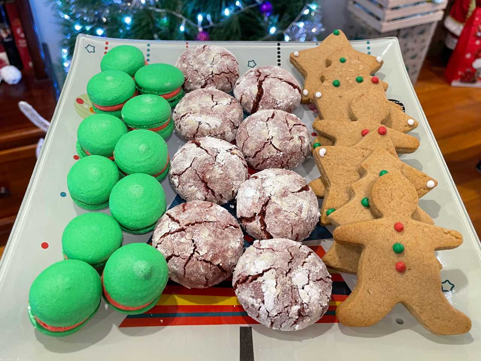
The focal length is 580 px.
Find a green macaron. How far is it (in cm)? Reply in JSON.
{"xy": [64, 298], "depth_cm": 30.7}
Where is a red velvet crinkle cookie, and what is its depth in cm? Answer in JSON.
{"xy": [282, 284], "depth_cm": 32.9}
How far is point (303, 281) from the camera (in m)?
0.332
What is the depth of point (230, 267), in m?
0.348
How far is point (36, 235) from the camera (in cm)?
36.2
